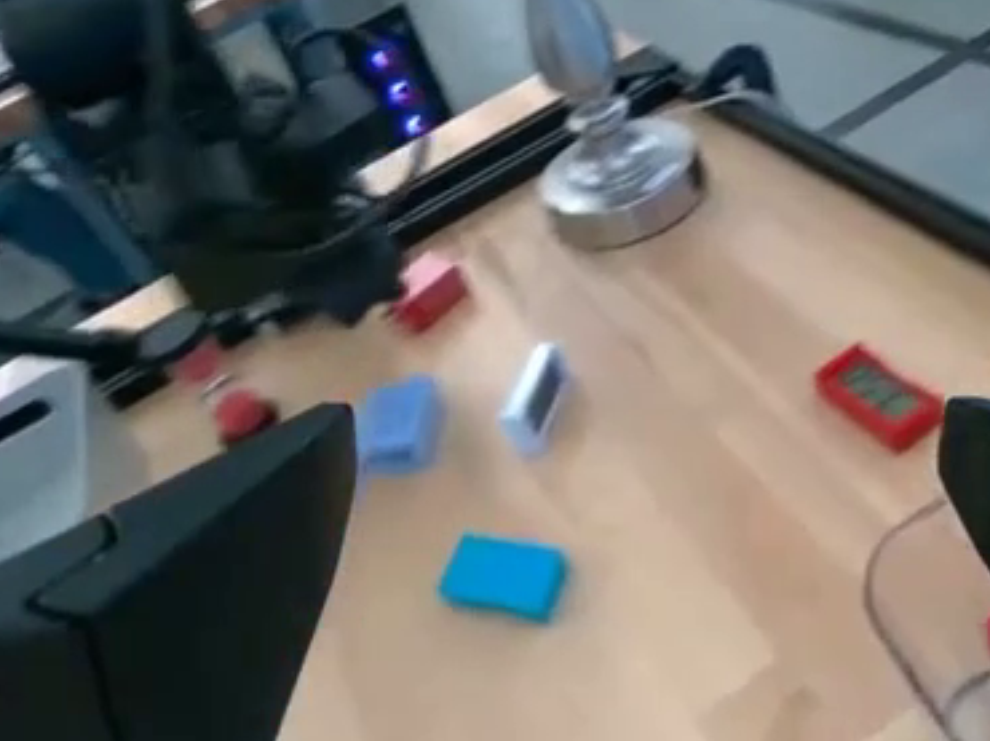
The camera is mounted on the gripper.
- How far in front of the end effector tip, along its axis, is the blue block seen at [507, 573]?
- 27.1cm
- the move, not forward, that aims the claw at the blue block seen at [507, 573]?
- 4.8cm to the left, 23.6cm down
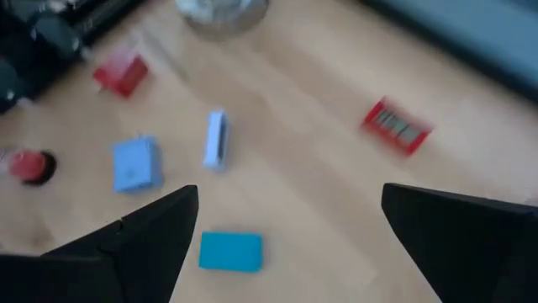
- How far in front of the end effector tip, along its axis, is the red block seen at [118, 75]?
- 26.3cm
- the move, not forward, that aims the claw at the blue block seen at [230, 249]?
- 4.8cm to the left, 13.2cm down
